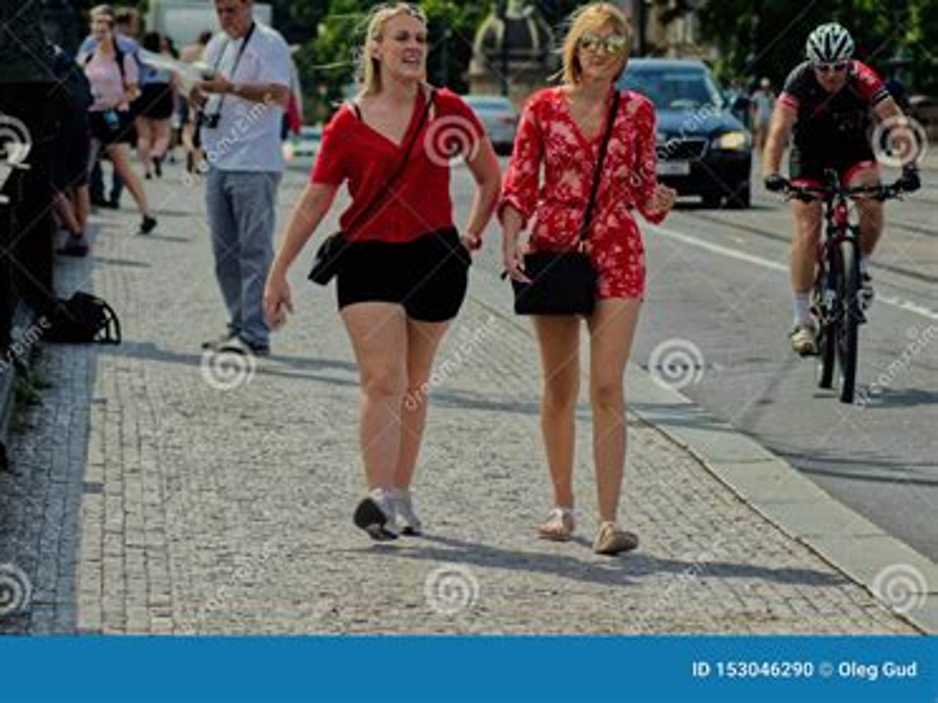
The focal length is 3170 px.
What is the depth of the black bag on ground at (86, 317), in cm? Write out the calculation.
Opposite edges: (42, 324), (121, 325)
True size ≈ 39.8 cm
Apparent size = √((121 - 42)² + (325 - 324)²) = 79 px
Distance from the camera = focal length · true size / apparent size = 3170 · 39.8 / 79 = 1597.0 cm
